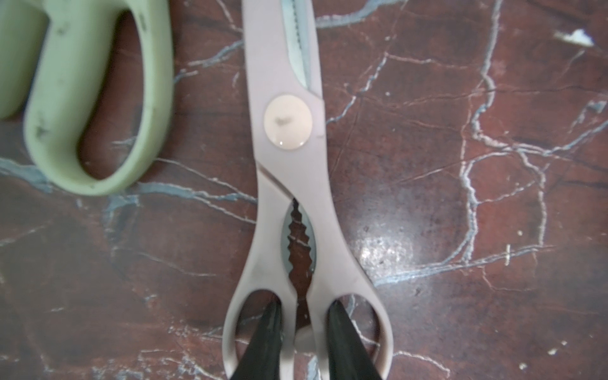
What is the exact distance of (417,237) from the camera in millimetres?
90

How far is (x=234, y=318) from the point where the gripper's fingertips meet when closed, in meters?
0.030

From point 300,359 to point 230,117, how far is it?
108 millimetres

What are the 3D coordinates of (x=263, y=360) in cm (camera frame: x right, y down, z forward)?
(-1.2, 4.7, 6.3)

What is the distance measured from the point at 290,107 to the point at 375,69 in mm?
34

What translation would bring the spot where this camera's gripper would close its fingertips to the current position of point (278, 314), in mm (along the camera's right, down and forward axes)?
(-10, -4, -12)

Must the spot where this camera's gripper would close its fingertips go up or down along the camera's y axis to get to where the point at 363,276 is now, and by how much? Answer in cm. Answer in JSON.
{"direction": "up", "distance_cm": 1.7}

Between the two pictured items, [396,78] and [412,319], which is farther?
[412,319]

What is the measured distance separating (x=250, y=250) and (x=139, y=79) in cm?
6.9

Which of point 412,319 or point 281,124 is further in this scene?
point 412,319

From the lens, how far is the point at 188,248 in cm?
9.0

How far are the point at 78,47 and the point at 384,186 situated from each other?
0.110 metres

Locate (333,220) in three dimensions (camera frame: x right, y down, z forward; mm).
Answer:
(11, 11, 78)

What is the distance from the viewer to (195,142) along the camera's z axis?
8.1 centimetres

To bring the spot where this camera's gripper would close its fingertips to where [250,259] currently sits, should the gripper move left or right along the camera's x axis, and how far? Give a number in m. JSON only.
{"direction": "left", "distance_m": 0.020}

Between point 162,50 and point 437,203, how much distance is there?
0.111 metres

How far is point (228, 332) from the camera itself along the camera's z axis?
90 millimetres

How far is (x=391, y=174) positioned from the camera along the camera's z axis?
84mm

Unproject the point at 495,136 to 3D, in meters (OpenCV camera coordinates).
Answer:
(0.074, -0.019, 0.082)

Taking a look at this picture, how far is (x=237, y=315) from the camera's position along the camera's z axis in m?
0.090

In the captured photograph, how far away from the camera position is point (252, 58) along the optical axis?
0.068m

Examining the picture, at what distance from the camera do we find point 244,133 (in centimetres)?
8.0

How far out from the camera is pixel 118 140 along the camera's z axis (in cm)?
8.0
